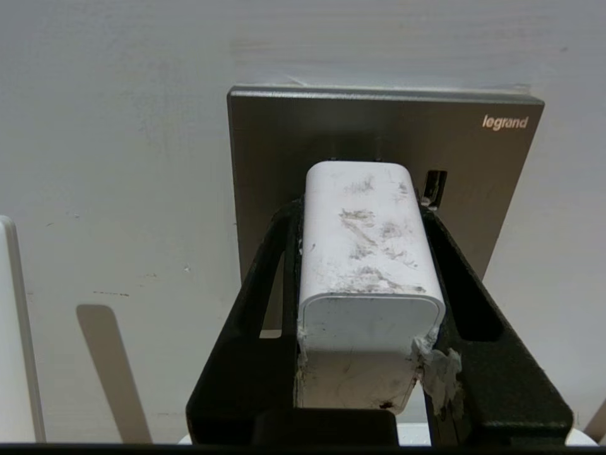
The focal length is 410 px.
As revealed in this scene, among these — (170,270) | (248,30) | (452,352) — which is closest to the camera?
(452,352)

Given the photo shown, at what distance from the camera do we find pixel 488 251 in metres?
0.144

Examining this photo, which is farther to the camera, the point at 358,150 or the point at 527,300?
the point at 527,300

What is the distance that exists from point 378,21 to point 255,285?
78 mm

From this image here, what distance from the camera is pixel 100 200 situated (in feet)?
0.468

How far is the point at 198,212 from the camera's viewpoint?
145mm

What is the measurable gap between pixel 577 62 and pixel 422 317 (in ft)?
0.302

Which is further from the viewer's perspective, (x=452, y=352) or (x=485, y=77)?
(x=485, y=77)

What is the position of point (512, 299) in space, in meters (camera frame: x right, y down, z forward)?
(0.089, 0.030, 0.170)

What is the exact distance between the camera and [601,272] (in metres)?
0.162

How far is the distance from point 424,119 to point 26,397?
133 millimetres

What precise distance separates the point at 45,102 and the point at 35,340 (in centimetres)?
11.2

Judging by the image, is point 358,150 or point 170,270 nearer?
point 358,150

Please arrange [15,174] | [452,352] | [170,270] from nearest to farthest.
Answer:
[452,352] < [15,174] < [170,270]

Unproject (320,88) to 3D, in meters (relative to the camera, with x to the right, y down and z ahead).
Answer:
(0.005, -0.039, 0.117)

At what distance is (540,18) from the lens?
11.0 centimetres

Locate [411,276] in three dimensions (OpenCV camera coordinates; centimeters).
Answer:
(2.3, 1.0, 8.5)

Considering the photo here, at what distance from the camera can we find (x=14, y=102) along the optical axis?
0.124 m

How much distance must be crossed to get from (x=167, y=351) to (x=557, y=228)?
17.0 centimetres

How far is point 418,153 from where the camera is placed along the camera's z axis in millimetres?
122

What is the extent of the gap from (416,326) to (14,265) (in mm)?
99

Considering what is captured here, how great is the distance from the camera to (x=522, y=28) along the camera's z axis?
0.365ft

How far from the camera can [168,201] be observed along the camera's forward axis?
0.468 ft
